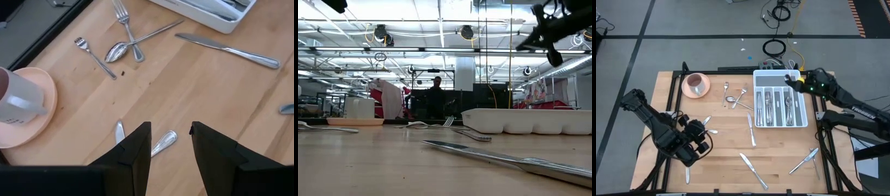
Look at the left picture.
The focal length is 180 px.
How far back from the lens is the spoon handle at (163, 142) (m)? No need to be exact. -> 0.31
